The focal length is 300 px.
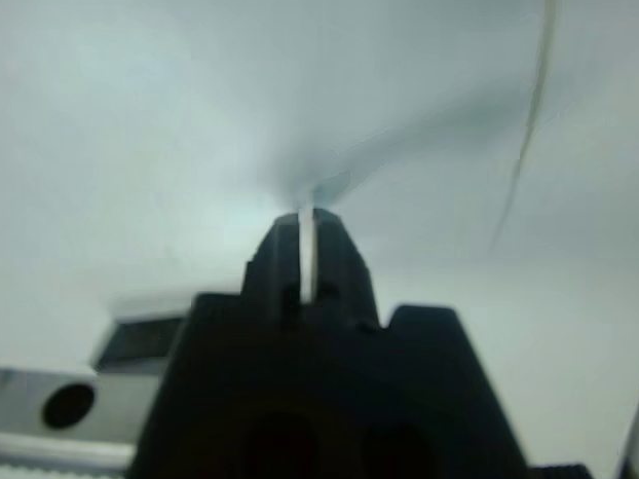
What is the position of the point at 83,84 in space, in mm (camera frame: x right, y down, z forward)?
(-73, -48, 91)

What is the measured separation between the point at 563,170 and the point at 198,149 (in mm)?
131

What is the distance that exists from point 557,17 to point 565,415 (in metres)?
0.268

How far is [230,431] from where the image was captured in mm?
38

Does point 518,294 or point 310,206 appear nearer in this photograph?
point 310,206

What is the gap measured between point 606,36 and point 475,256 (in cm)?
8.3

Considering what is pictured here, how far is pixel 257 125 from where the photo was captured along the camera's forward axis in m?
0.101

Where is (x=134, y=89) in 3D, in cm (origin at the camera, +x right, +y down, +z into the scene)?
(-5.8, -4.7, 9.2)

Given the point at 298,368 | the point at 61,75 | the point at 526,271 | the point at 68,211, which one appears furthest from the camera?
the point at 526,271

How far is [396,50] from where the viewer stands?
0.287 ft

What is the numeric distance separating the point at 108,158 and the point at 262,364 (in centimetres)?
10.2

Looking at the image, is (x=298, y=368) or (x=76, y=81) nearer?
(x=298, y=368)

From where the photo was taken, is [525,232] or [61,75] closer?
[61,75]

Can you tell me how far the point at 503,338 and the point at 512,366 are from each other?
0.031 meters

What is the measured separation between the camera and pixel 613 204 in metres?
0.122

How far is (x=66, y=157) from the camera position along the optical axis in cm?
10.5

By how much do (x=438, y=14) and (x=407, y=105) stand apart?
0.077ft

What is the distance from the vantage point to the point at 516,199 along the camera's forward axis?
0.119 m

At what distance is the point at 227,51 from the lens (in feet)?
0.286

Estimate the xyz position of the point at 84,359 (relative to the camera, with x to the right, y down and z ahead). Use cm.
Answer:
(-14.3, 7.3, 17.7)

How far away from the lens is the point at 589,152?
4.25 inches

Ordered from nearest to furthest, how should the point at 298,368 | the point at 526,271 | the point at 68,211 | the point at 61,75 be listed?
the point at 298,368, the point at 61,75, the point at 68,211, the point at 526,271

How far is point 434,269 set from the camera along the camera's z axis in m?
0.140
